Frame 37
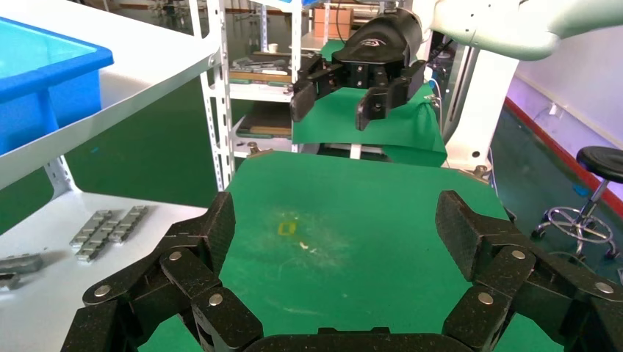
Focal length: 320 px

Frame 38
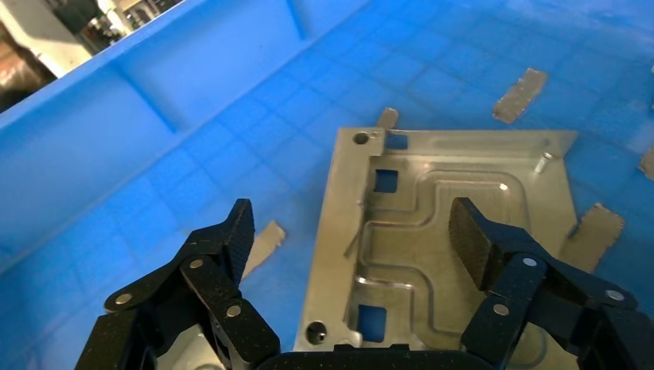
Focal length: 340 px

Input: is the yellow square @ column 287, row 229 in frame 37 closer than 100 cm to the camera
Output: yes
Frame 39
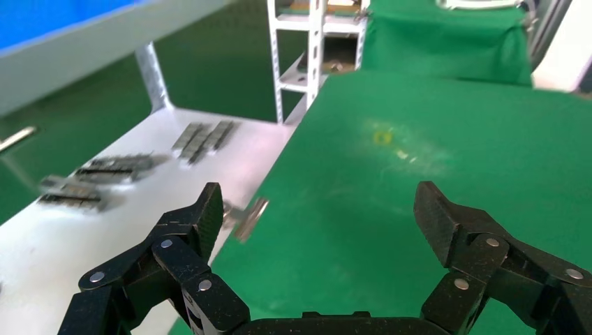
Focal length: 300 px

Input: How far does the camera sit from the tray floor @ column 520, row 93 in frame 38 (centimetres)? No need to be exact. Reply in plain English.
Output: It's about 20 cm away.
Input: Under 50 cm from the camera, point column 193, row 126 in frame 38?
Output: yes
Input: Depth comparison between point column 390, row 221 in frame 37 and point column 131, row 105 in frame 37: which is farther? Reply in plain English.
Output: My answer is point column 390, row 221 in frame 37.
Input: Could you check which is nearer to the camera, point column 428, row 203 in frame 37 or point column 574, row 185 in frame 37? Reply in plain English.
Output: Point column 428, row 203 in frame 37 is the nearer one.
